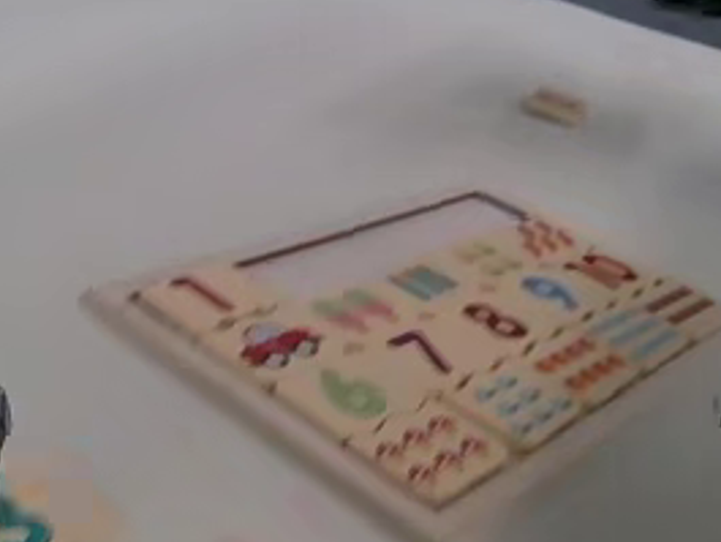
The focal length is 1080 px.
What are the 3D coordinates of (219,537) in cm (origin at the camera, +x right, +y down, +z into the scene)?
(-3.1, 5.7, 22.7)

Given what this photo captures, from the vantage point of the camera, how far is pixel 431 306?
336mm

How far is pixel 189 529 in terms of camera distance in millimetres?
227

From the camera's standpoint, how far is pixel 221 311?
305 mm

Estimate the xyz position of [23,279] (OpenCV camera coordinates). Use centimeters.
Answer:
(-9.7, 0.2, 30.0)

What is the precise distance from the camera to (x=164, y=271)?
323 millimetres

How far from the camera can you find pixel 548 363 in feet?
1.05

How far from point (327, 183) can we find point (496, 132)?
13.5 cm

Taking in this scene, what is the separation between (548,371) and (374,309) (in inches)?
2.15

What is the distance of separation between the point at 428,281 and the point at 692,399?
0.09 metres

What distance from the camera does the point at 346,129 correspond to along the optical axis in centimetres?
47.3

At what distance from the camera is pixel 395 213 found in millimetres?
403

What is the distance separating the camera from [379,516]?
9.69 inches

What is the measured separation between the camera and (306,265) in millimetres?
345

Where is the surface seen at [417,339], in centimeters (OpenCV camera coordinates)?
(1.6, 2.0, 31.7)

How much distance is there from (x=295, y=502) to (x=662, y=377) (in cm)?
14.4
